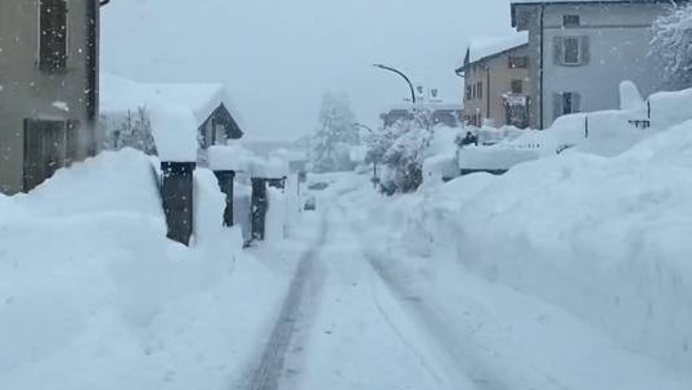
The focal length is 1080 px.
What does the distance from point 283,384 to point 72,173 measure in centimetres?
1231

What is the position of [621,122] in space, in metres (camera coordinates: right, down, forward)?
(6.42, -1.67, 24.70)

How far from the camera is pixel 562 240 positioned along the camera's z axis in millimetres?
12921

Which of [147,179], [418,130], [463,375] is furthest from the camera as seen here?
[418,130]

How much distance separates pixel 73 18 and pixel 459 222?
9519 mm

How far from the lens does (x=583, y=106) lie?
48878mm

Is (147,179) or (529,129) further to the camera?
(529,129)

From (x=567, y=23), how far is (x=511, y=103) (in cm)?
1142

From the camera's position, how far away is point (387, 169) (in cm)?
6315

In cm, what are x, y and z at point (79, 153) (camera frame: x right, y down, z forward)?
(-590, -93, 2440)

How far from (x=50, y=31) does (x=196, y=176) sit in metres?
5.00

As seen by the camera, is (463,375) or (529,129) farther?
(529,129)

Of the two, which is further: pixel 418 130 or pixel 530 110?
pixel 418 130

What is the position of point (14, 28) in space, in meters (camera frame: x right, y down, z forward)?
(-6.35, -3.20, 21.12)

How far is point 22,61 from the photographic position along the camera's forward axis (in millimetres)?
21439

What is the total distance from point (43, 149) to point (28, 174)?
2.49ft

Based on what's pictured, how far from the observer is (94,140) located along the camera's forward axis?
25.2 m

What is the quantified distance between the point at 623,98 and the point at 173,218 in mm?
13894

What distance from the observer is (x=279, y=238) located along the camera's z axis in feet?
110

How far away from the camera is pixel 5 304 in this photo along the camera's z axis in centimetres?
876

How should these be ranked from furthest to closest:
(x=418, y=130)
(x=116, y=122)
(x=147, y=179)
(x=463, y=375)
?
(x=418, y=130) → (x=116, y=122) → (x=147, y=179) → (x=463, y=375)

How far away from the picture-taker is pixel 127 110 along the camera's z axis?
4689cm

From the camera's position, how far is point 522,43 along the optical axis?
63640 millimetres
